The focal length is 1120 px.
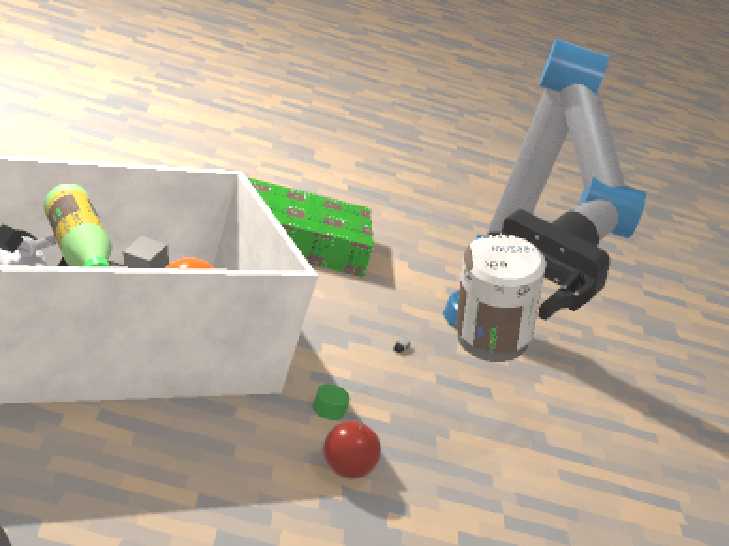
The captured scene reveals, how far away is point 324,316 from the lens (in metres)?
1.565

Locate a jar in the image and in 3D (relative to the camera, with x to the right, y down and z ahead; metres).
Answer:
[498,297], at (0.141, 0.025, 1.189)

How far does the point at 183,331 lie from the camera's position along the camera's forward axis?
4.122ft

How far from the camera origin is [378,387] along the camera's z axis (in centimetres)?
145.0

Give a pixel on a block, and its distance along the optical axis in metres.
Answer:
(147,254), 1.327 metres

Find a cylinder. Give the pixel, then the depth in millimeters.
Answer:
[331, 402], 1346 millimeters

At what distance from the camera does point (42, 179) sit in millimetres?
1356

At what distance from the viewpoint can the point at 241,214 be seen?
4.798 ft

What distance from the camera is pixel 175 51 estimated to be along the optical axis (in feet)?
7.648

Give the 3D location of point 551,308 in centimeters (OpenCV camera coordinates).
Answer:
(20.3, 3.8, 123.1)

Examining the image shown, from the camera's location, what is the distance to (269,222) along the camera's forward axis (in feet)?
4.557

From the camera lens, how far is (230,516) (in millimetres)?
1159

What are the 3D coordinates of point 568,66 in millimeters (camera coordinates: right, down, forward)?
(248, -252, 1365)
